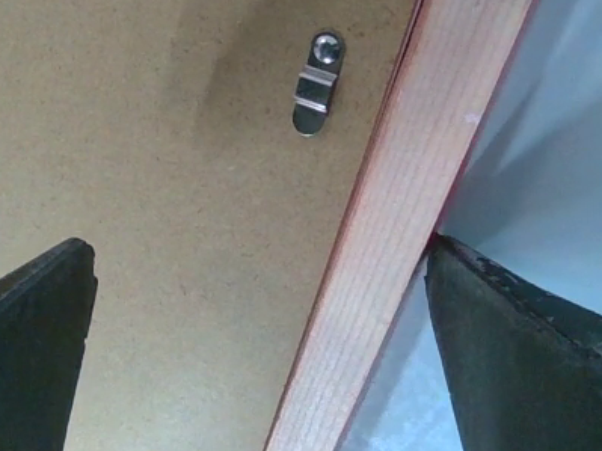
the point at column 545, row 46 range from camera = 12.5 centimeters
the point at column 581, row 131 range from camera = 12.8 centimeters
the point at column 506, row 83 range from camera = 13.1 centimeters
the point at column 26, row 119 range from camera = 18.1 centimeters
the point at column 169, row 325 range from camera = 19.1 centimeters
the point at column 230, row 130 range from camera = 15.7 centimeters
